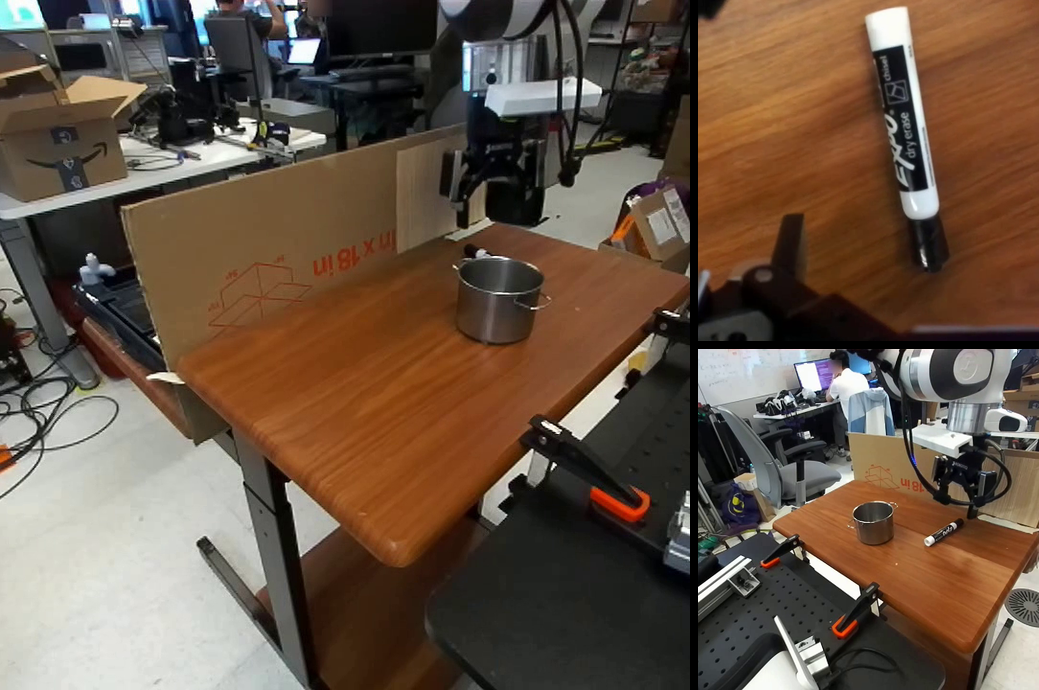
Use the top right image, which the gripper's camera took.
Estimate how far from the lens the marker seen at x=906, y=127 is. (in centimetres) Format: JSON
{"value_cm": 19.4}
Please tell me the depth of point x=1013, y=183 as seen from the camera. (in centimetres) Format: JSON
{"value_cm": 21.2}
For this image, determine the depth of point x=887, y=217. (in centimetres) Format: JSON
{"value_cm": 21.2}
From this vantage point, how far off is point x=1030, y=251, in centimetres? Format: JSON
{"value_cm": 21.9}
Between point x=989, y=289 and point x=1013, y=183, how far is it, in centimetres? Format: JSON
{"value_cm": 5.4}
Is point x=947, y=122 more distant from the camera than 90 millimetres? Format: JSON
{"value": true}
